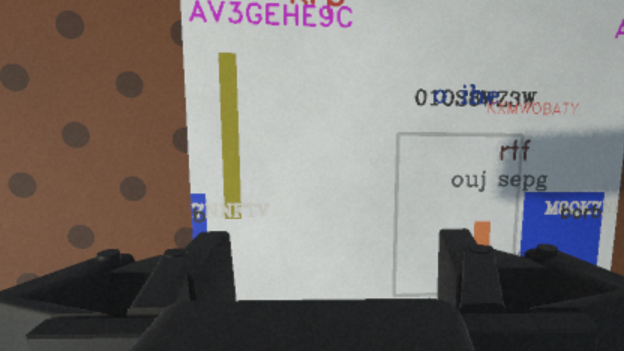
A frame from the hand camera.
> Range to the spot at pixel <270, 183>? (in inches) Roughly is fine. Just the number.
9
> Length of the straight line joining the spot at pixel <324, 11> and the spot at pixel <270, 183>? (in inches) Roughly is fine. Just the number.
3
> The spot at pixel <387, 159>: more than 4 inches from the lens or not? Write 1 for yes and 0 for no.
1
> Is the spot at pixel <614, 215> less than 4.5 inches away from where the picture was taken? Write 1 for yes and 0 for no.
0
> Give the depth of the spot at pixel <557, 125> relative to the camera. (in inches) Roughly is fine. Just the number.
8
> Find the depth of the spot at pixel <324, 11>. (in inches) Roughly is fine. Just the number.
8
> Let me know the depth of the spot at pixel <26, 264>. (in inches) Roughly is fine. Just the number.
9
